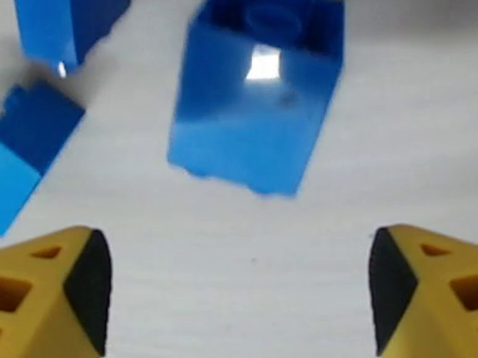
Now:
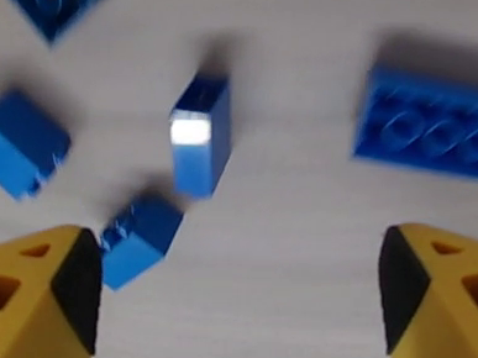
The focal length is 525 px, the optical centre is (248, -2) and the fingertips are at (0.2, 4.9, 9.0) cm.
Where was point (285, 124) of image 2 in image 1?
out of view
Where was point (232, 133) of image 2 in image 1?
out of view
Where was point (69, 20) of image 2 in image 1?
out of view
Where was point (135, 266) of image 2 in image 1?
[12, 196]
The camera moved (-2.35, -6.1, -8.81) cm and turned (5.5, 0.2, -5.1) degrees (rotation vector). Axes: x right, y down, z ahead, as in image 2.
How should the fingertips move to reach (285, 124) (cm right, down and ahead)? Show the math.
Same point in image 1: out of view, so can't triangulate
Depth by eye ≈ 21.2 cm
Right of the camera ≈ 1.6 cm
Down from the camera ≈ 5.2 cm
Offset = (right, down, depth) - fingertips = (1.6, 5.2, 21.2) - (0.2, 4.9, 9.0) = (1.4, 0.3, 12.2) cm
Between the fingers? no
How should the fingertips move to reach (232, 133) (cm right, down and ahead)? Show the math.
Same point in image 1: out of view, so can't triangulate
Depth by eye ≈ 21.9 cm
Right of the camera ≈ -0.7 cm
Down from the camera ≈ 5.8 cm
Offset = (right, down, depth) - fingertips = (-0.7, 5.8, 21.9) - (0.2, 4.9, 9.0) = (-0.9, 0.9, 12.9) cm
Between the fingers? no
